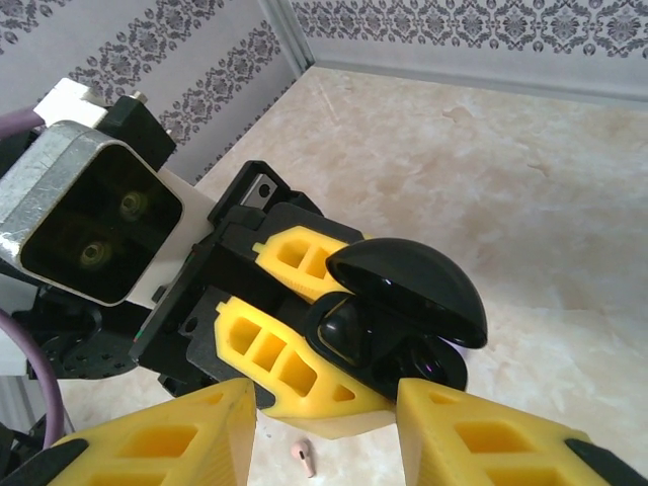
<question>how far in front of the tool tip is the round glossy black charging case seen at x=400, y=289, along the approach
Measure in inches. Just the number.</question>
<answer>0.7</answer>
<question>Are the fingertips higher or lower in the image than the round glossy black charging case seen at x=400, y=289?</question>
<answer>lower</answer>
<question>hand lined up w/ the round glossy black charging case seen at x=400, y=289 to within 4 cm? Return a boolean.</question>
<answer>true</answer>
